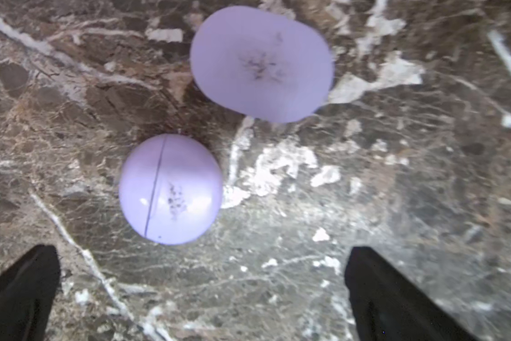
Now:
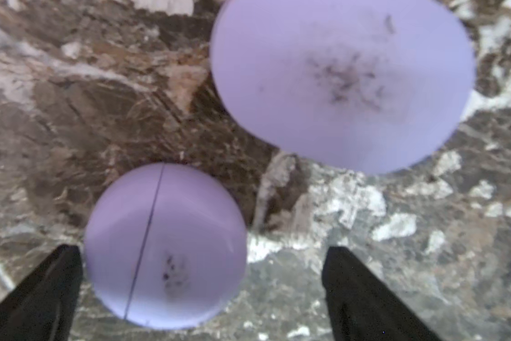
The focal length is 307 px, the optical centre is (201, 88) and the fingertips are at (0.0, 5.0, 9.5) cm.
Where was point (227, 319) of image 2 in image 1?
[217, 255]
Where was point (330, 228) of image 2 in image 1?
[282, 178]
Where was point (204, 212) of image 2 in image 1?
[191, 159]
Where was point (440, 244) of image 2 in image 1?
[359, 187]
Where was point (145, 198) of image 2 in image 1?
[155, 151]
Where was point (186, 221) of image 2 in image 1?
[181, 165]
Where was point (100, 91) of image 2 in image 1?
[127, 91]
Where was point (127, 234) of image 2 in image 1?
[143, 177]
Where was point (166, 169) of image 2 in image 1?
[168, 137]
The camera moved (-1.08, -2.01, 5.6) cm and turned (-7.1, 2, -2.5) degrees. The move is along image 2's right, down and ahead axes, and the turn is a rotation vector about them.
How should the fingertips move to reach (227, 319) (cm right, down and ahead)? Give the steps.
In image 1: (217, 255)
Lens distortion: small
Without the rotation = (217, 255) rotated by (7.1, -2, 2.5) degrees = (200, 209)
Shift in y = 209 − 319 = -110 px
Pixels from centre = 209 − 88 = 121 px
Depth = (focal length × move down − pixels from centre × move ahead) / shift = (307 × (-2.01) − 121 × 5.6) / (-110) = (-617.07 − 677.6) / (-110) = -1294.67 / (-110) = 11.8 cm
Right of the camera ≈ 1.0 cm
Down from the camera ≈ 8.3 cm
Offset = (right, down, depth) − fingertips = (1.0, 8.3, 11.8) − (0.0, 5.0, 9.5) = (1.0, 3.3, 2.3) cm
Between the fingers? no
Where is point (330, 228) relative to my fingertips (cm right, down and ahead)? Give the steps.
In image 1: (282, 178)
Lens distortion: small
Without the rotation = (282, 178) rotated by (7.1, -2, 2.5) degrees = (265, 140)
Shift in y = 140 − 228 = -88 px
Pixels from centre = 140 − 88 = 52 px
Depth = (focal length × move down − pixels from centre × move ahead) / shift = (307 × (-2.01) − 52 × 5.6) / (-88) = (-617.07 − 291.2) / (-88) = -908.27 / (-88) = 10.3 cm
Right of the camera ≈ 4.3 cm
Down from the camera ≈ 4.4 cm
Offset = (right, down, depth) − fingertips = (4.3, 4.4, 10.3) − (0.0, 5.0, 9.5) = (4.3, -0.6, 0.8) cm
Between the fingers? maybe
